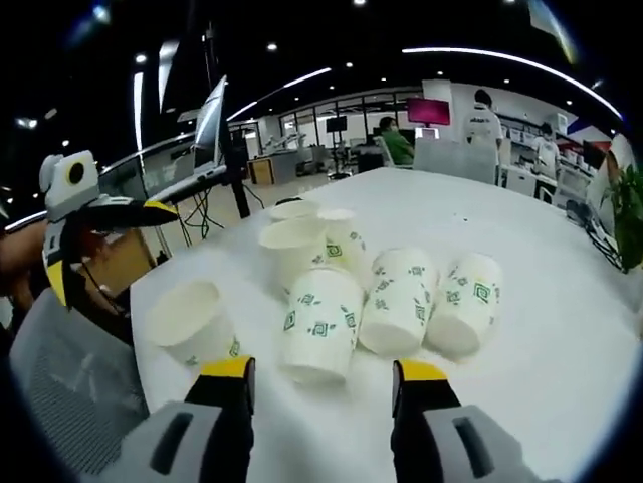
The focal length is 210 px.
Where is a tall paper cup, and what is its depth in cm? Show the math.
Position in the image: (306, 246)
Edges: (276, 261), (324, 239)
Span in the image = √((324 - 276)² + (261 - 239)²) = 53 px
Actual span ≈ 5.2 cm
Distance = focal length · actual span / span in the image = 210 · 5.2 / 53 = 20.6 cm
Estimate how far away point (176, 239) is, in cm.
240.4
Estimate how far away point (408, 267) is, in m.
0.175
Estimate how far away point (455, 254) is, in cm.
29.1
